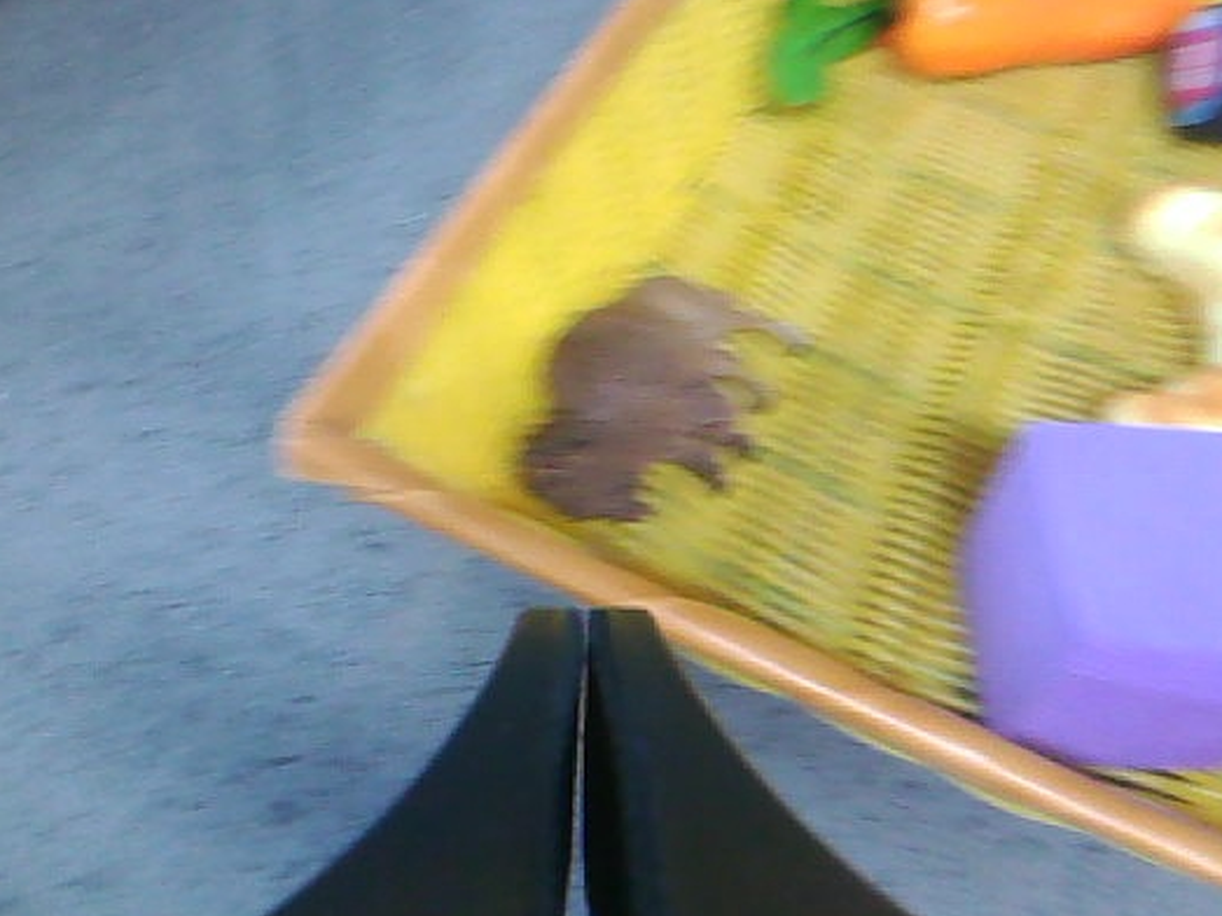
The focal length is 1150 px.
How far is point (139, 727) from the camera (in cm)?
27.7
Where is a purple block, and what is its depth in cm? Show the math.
Pixel: (1148, 576)
Edge pixels: (1149, 428), (1149, 767)
Size in the image = 767 − 428 = 339 px
True size ≈ 7.9 cm
Depth = focal length × true size / size in the image = 1150 × 7.9 / 339 = 26.8 cm
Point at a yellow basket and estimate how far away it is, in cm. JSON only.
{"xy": [921, 220], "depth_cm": 38.5}
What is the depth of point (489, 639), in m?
0.30
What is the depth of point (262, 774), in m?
0.27
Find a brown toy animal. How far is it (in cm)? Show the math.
Pixel: (641, 368)
Edge pixels: (552, 356), (744, 452)
Size in the image = √((744 − 552)² + (452 − 356)²) = 215 px
True size ≈ 5.6 cm
Depth = focal length × true size / size in the image = 1150 × 5.6 / 215 = 30.0 cm
